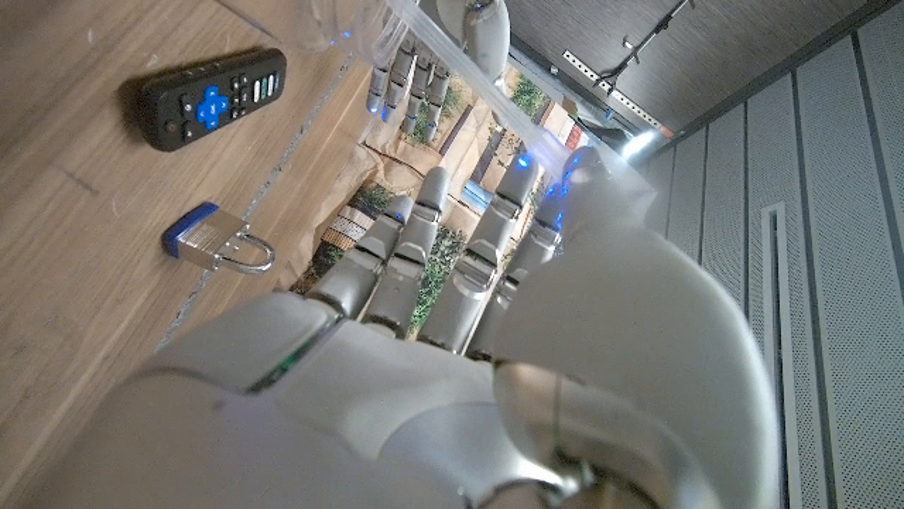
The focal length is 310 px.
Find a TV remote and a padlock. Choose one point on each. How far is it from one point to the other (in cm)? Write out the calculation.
TV remote: pixel (195, 99), depth ≈ 20.2 cm
Padlock: pixel (208, 232), depth ≈ 27.3 cm
Difference across the image ≈ 8.7 cm
Depth difference = 27.3 − 20.2 = 7.1 cm
Straight-line distance = √(difference across the image² + depth difference²) = √(8.7² + 7.1²) = 11.2 cm
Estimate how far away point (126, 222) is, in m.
0.22
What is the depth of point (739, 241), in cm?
143.5
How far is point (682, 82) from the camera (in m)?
1.77
